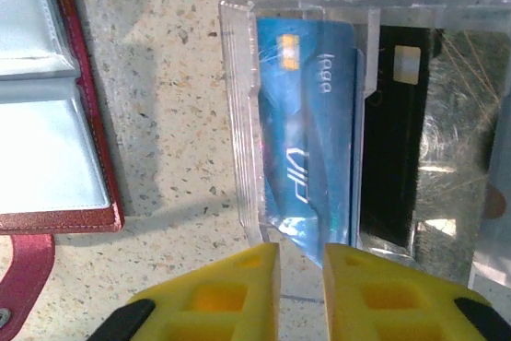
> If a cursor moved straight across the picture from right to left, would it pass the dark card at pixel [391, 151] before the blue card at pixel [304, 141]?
Yes
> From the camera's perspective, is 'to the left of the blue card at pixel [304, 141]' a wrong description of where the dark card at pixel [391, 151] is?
Yes
